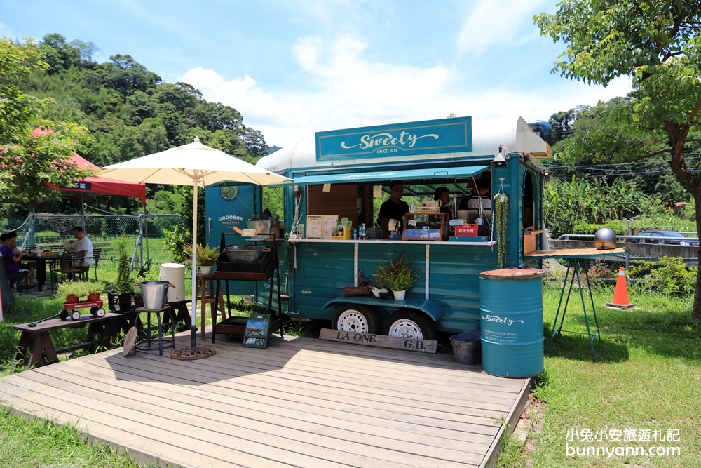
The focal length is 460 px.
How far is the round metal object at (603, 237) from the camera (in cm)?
550.0
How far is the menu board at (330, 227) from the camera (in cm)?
619.5
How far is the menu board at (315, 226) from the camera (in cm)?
625.8
